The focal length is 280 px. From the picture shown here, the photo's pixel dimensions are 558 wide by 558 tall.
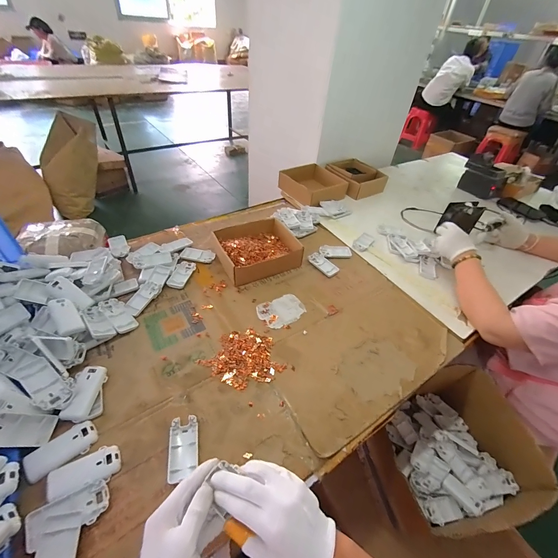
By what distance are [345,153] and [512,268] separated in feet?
2.419

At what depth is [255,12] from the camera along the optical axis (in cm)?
108.3

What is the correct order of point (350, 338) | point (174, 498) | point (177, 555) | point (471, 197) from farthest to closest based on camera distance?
point (471, 197) > point (350, 338) > point (174, 498) > point (177, 555)

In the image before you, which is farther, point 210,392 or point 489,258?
point 489,258

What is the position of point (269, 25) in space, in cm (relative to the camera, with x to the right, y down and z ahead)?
(-3.7, -99.8, 110.3)

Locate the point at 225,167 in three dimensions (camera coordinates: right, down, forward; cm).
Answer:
(-51.2, -106.7, 268.8)

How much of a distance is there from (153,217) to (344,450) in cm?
213.0

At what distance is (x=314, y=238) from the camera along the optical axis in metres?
0.882

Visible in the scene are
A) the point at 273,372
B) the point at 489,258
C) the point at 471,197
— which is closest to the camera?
the point at 273,372

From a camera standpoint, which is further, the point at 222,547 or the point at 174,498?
the point at 222,547

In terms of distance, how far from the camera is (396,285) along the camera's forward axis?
0.770 m

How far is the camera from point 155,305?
66.1 centimetres

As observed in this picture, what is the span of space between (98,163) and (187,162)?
32.99 inches

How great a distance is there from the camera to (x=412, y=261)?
83.6 cm

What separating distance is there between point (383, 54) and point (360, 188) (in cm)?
45.9

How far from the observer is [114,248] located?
77.7 cm

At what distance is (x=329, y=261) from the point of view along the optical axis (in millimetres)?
812

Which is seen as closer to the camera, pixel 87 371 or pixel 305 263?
pixel 87 371

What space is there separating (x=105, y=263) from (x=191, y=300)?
0.234 meters

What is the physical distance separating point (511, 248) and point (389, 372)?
67.2 cm

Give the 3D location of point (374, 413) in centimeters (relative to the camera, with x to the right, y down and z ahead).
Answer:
(18.4, 25.7, 53.7)

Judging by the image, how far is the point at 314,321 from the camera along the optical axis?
665 millimetres

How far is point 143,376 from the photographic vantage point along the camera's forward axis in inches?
21.29
